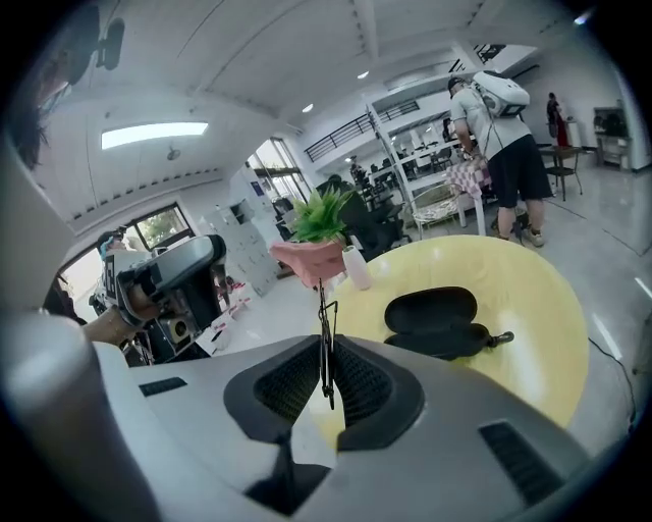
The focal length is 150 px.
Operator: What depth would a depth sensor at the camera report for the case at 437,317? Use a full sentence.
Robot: The camera sees the case at 437,317 at a depth of 231 millimetres.
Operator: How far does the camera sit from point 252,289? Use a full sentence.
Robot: Seen from the camera, point 252,289 lies at a depth of 2621 millimetres.
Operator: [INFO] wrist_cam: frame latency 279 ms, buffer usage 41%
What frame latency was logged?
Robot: The logged frame latency was 279 ms.
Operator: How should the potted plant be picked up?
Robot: Grip it gently by the pink pot, keeping it upright and clear of the leaves.
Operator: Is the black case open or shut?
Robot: The black case is open.
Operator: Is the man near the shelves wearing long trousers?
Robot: No, he's wearing shorts.
